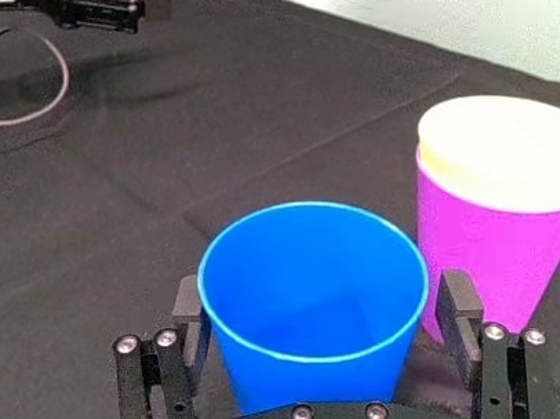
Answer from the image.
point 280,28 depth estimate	58.4 cm
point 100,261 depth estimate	28.1 cm
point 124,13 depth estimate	35.3 cm
